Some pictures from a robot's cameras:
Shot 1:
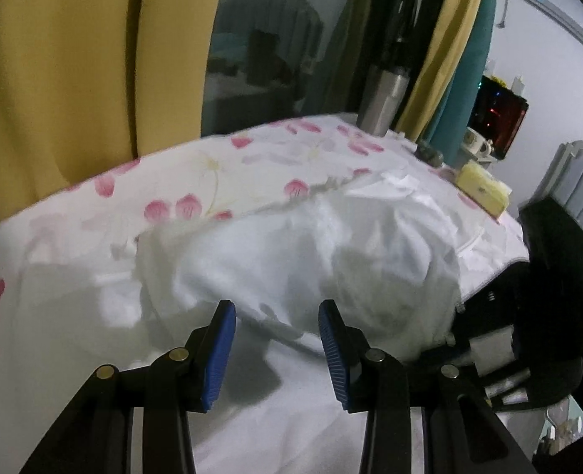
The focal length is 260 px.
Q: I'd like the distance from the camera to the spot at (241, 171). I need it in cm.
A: The spot at (241, 171) sits about 30.3 cm away.
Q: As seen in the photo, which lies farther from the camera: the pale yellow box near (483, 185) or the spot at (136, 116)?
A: I'd go with the pale yellow box near (483, 185).
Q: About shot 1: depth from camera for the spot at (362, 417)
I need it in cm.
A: 13.3 cm from the camera.
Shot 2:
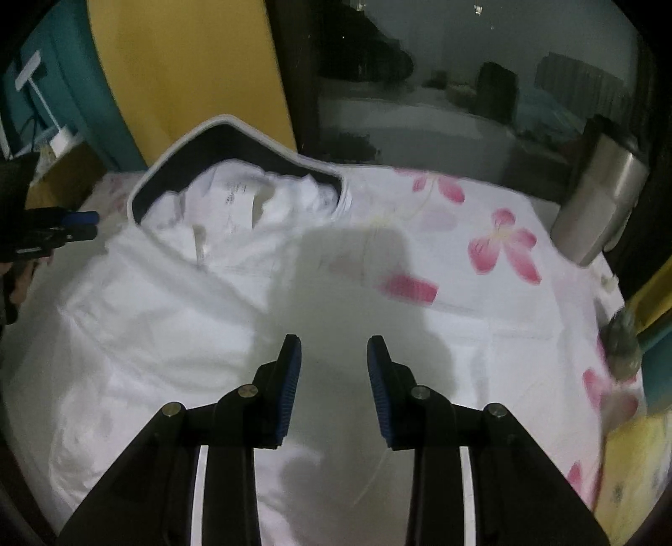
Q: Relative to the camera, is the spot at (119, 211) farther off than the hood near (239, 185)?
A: Yes
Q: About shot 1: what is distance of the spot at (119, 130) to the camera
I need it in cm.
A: Around 23.8 cm.
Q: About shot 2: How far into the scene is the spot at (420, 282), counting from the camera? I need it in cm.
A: 20.0 cm from the camera.
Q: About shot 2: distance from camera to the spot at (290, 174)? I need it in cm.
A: It's roughly 25.2 cm from the lens.
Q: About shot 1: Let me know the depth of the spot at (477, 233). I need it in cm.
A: Around 31.8 cm.
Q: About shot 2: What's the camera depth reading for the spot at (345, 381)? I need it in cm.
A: It's about 15.7 cm away.
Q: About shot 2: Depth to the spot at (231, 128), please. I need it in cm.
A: The spot at (231, 128) sits about 22.3 cm away.
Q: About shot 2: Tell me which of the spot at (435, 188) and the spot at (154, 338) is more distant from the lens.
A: That would be the spot at (435, 188).
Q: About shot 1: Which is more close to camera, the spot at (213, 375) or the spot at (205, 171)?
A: Pretty sure it's the spot at (213, 375).
